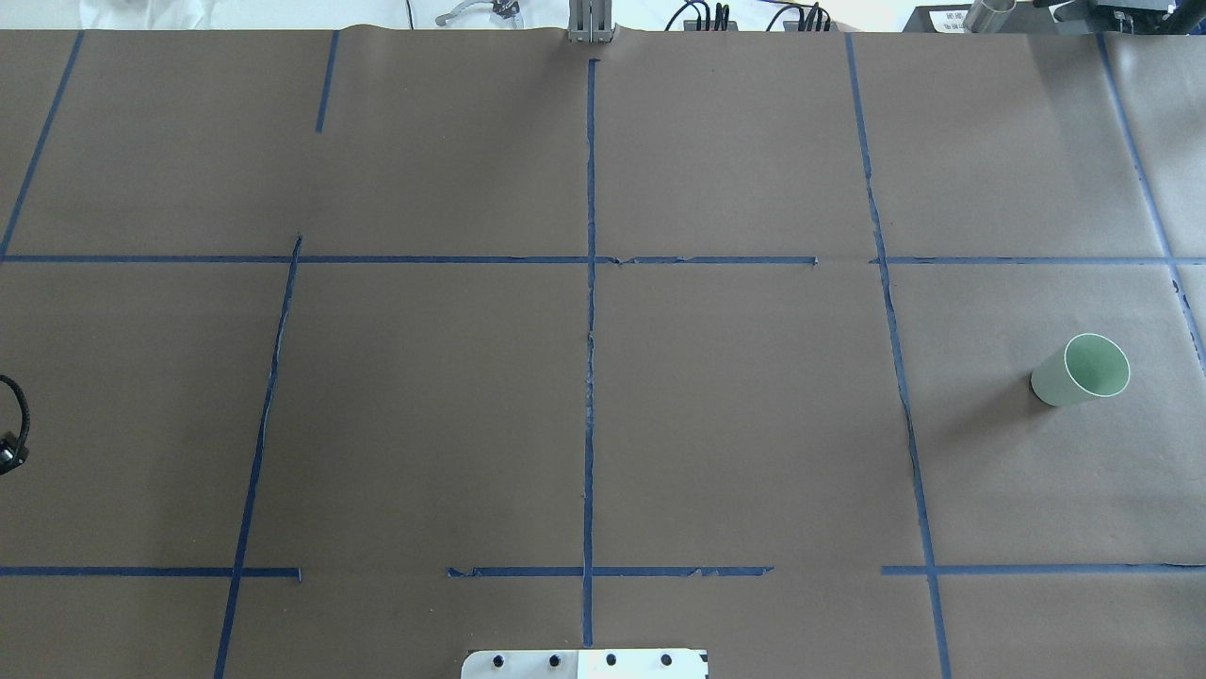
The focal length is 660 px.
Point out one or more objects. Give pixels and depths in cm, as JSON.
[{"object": "aluminium frame post", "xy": [590, 20], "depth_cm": 99.1}, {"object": "metal cup", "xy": [980, 17], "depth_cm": 107.6}]
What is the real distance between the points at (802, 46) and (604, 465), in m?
0.720
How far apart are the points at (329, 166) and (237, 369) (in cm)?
31.4
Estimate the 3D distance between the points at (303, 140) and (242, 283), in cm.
23.5
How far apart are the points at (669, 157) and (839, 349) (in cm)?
36.5
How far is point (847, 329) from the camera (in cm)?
86.3
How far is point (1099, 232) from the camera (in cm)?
92.2
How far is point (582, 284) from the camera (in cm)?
88.7
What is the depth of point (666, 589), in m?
0.750
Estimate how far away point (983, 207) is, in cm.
93.2
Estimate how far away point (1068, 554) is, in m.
0.767
